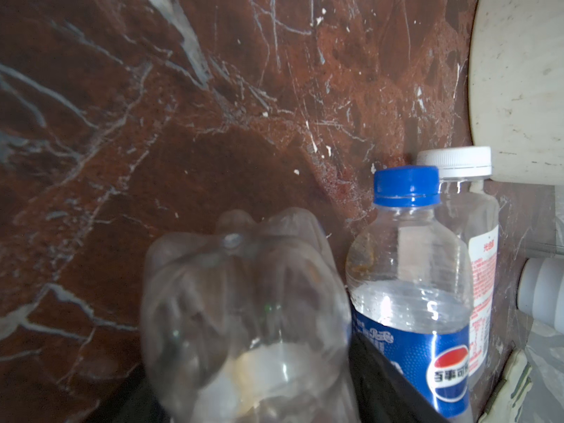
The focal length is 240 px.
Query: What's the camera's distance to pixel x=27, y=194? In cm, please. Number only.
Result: 6.4
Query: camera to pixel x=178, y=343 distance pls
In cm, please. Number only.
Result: 6.8
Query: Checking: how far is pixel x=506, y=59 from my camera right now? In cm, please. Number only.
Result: 20.4
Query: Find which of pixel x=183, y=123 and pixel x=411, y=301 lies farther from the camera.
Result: pixel x=411, y=301
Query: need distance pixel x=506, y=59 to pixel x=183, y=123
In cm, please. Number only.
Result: 25.9
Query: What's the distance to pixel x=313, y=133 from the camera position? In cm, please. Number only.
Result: 12.7
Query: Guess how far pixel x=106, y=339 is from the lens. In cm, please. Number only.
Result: 8.0
